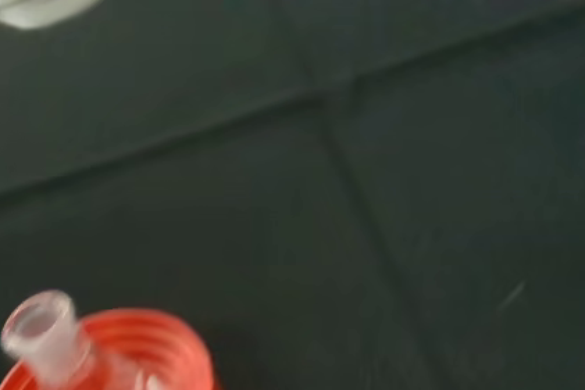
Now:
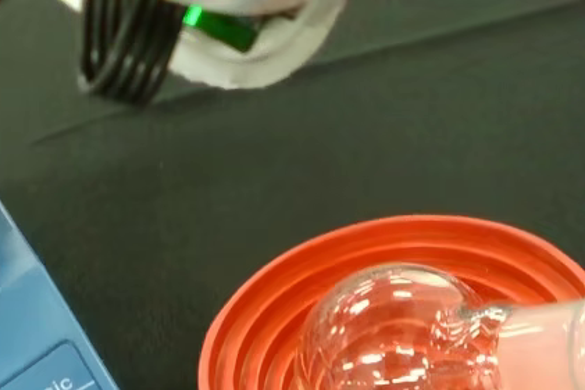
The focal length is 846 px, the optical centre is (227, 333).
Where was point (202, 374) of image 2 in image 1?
out of view
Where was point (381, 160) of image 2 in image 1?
[127, 249]
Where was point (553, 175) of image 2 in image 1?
[234, 257]
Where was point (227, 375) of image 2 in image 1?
out of view
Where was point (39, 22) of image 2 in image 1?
out of view
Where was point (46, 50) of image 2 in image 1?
out of view
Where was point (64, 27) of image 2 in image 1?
out of view
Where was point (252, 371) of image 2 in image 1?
out of view
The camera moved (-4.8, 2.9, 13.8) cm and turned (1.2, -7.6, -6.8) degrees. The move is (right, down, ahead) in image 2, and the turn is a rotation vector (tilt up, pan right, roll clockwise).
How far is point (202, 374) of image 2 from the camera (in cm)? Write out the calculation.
Same point in image 1: out of view, so can't triangulate
Depth ≈ 20.5 cm
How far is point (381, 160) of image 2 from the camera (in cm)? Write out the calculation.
Same point in image 1: (127, 249)
Lens distortion: small
Corrected for the turn = (127, 249) rotated by (-1.2, 7.6, 6.8) degrees = (249, 263)
Parallax in x = 249 - 381 = -132 px
Pixels from centre = 249 - 227 = 22 px
Depth = (focal length · move right - pixels from centre · move ahead) / parallax = (846 · (-4.8) - 22 · 13.8) / (-132) = (-4060.8 - 303.6) / (-132) = -4364.4 / (-132) = 33.1 cm
